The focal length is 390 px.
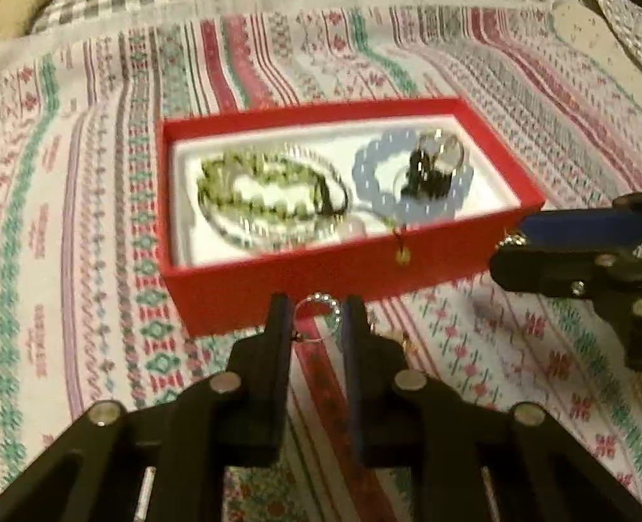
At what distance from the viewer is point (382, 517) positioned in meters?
0.140

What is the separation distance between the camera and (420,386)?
81 mm

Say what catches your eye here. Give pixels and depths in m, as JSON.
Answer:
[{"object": "patterned bedspread", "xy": [44, 223], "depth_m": 0.196}, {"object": "red cardboard box", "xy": [331, 274], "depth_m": 0.161}]

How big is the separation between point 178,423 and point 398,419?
4.4 centimetres

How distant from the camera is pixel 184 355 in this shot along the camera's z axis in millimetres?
170

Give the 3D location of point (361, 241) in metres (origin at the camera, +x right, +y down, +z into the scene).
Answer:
(0.015, -0.007, 0.148)

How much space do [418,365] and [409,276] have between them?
0.044 m

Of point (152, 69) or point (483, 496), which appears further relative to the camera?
point (152, 69)

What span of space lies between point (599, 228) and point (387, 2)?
35.0 centimetres

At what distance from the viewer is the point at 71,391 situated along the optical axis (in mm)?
152

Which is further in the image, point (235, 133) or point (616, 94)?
point (616, 94)

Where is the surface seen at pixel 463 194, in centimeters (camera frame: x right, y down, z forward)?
(7.5, -3.4, 19.5)

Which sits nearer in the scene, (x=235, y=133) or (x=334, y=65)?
(x=235, y=133)

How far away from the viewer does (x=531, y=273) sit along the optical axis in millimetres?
127

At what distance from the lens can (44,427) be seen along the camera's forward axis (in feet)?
0.458

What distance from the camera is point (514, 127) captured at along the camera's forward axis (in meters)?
0.285

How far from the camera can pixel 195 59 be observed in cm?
31.0

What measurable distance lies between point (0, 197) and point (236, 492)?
0.786ft
